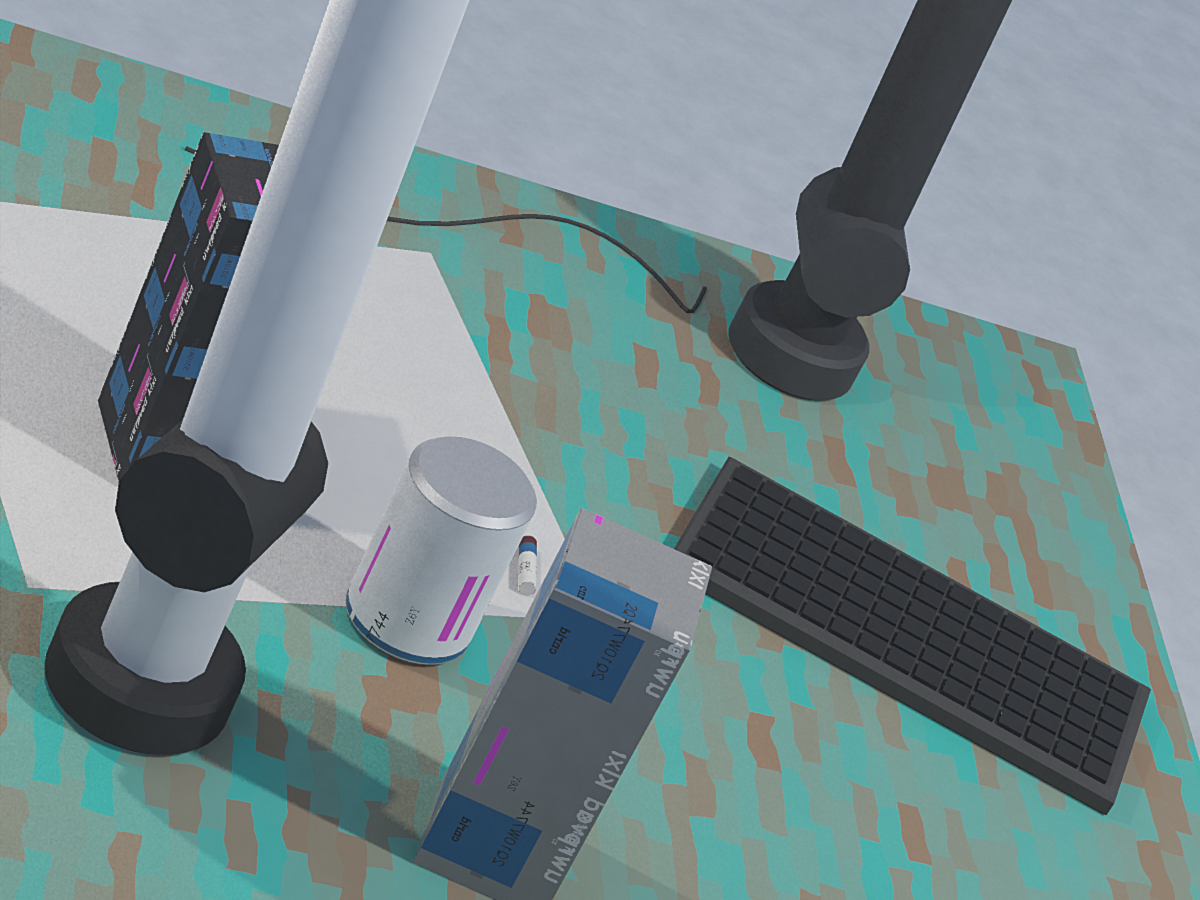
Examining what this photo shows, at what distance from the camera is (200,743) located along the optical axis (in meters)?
1.722

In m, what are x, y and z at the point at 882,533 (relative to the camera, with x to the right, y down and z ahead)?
(0.179, 0.053, 2.134)

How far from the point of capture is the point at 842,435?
2.205m

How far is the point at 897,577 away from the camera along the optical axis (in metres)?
2.071

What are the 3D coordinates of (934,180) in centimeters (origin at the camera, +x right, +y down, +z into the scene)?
(45.1, -36.4, 453.1)

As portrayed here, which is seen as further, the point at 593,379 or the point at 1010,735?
the point at 593,379

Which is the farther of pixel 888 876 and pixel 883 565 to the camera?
pixel 883 565

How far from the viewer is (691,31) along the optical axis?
4589 millimetres

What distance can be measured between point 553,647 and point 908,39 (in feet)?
2.026

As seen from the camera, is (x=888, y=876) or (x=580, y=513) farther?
(x=888, y=876)

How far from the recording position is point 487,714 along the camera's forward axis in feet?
5.504

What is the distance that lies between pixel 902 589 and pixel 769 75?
2.585 m

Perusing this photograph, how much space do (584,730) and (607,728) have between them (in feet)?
0.039

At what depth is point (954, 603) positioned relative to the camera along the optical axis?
2.073m

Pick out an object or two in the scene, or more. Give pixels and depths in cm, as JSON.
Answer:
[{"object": "battery", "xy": [527, 565], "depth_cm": 194.3}, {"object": "can", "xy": [440, 550], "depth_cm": 179.9}]

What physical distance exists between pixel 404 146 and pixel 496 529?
1.041 feet

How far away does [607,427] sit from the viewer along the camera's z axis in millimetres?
2105

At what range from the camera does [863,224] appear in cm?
214.8
